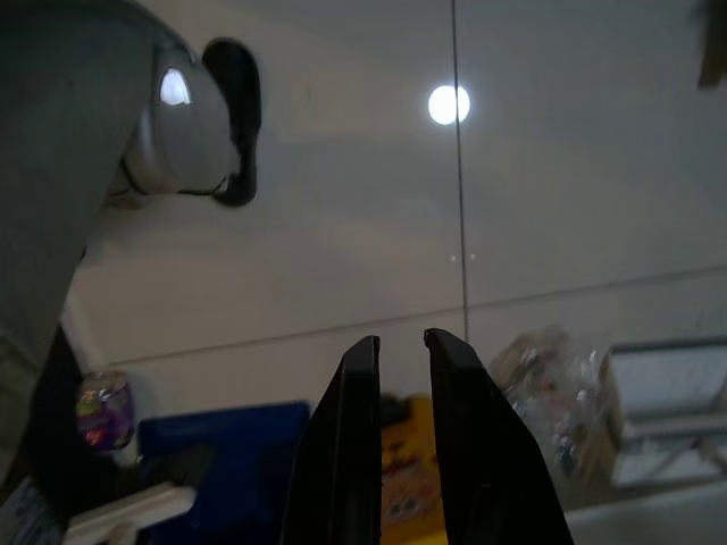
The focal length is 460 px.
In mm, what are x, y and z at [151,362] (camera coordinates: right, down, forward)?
(-299, 135, 648)

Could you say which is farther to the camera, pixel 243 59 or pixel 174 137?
pixel 243 59

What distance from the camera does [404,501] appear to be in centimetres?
53.5

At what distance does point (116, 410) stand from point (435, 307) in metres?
0.462

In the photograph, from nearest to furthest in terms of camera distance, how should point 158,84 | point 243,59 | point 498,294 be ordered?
1. point 158,84
2. point 243,59
3. point 498,294

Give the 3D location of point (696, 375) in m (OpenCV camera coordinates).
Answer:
(0.528, 0.171, 0.725)

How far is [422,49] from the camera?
567mm

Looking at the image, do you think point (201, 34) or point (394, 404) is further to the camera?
point (394, 404)

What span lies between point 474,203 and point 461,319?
6.71 inches

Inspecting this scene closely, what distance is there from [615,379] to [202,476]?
0.628 metres

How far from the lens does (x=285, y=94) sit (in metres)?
0.567

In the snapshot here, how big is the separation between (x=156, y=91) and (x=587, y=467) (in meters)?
0.749

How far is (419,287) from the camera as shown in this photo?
0.661m

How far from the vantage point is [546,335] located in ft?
2.265

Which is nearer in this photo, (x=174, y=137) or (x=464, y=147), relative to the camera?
(x=174, y=137)

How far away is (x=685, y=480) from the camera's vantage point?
689mm

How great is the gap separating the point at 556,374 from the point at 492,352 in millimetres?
94

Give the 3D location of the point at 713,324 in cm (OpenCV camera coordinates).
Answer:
(54.5, 8.9, 71.3)

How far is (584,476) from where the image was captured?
2.291 ft

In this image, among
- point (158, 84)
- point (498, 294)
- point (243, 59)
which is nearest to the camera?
point (158, 84)

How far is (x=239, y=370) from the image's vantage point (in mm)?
669

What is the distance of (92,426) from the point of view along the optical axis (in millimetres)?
616

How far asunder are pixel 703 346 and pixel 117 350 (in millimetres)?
876
